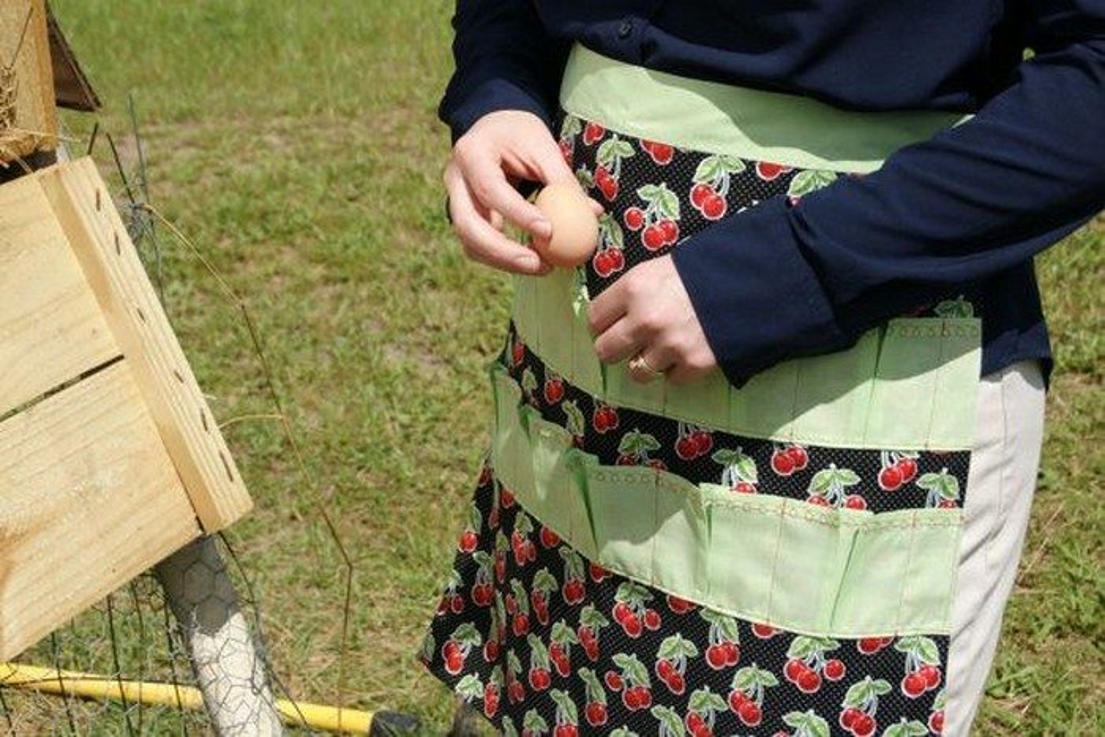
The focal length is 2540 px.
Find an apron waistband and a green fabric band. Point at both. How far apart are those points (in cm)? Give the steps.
Apron waistband: pixel (737, 117), depth ≈ 170.5 cm
Green fabric band: pixel (731, 537), depth ≈ 177.5 cm
Gap across the image ≈ 28.7 cm
Depth gap = 177.5 - 170.5 = 7.0 cm
Distance = sqrt(gap across the image^2 + depth gap^2) = sqrt(28.7^2 + 7.0^2) = 29.5 cm
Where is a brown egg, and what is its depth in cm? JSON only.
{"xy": [567, 226], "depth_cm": 172.2}
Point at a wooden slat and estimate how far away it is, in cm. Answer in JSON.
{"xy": [147, 341], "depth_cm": 176.0}
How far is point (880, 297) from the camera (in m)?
1.66
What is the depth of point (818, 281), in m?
1.65
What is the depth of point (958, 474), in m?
1.75
